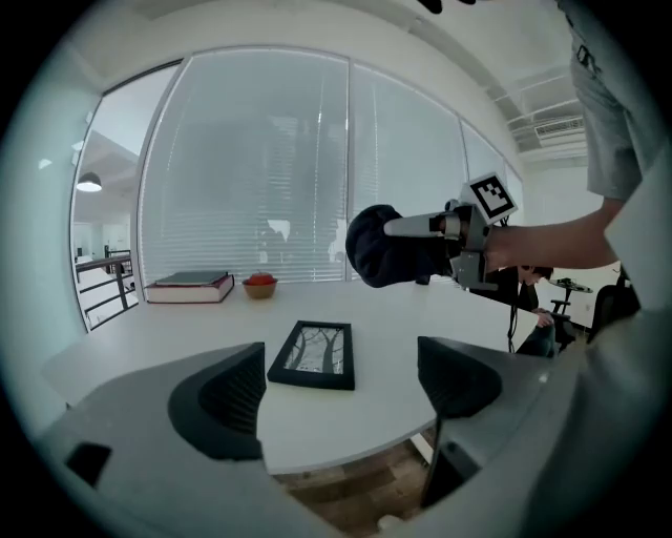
> How far off is the brown bowl at 260,286 from whoever took this picture, in inches?
Close to 17.5 in.
> Camera-to-dark bunched cloth at 385,247 range, in inches?
That's 8.9 in.
> the depth at the dark book at 193,280, in inches?
Approximately 15.8 in.
> Does point 293,274 lie farther from the camera than point 308,329?
Yes.
> Going by depth from the camera, is point 383,297 the nearer one relative to point 298,386?
No.
> Work out how far point 377,216 is from the camera's viewpoint. Answer in inches.
Point 377,216 sits about 9.3 in away.
